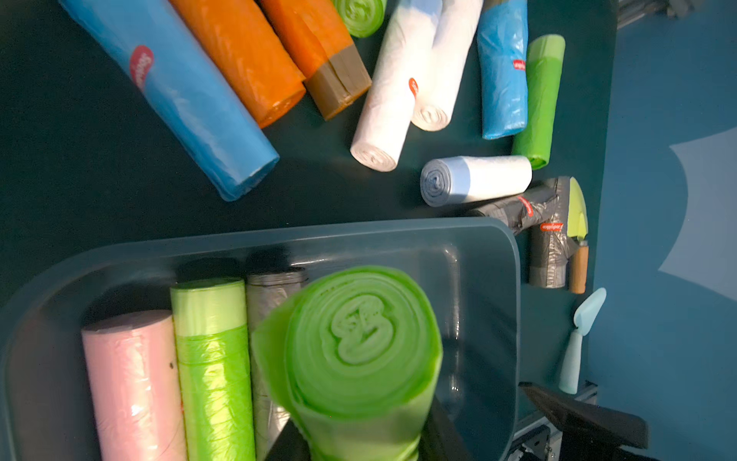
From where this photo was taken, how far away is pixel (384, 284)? About 7.6 cm.
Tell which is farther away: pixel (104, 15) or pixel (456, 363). Pixel (456, 363).
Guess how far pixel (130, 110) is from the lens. About 16.3 cm.
